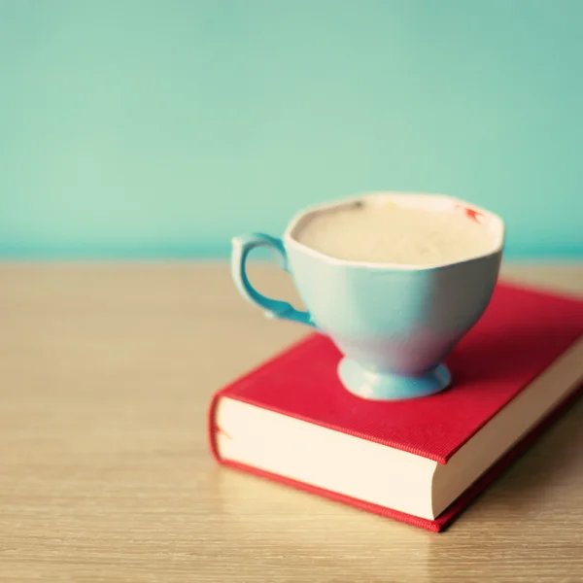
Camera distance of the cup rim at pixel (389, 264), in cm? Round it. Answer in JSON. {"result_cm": 52}
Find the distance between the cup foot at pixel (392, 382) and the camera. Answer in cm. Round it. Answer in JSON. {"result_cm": 56}
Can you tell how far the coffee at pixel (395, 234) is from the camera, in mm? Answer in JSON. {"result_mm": 566}
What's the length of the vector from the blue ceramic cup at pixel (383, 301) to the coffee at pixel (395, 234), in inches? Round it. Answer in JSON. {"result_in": 2}
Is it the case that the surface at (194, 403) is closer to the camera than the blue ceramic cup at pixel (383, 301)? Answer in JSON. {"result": false}
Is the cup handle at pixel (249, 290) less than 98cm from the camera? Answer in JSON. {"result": true}
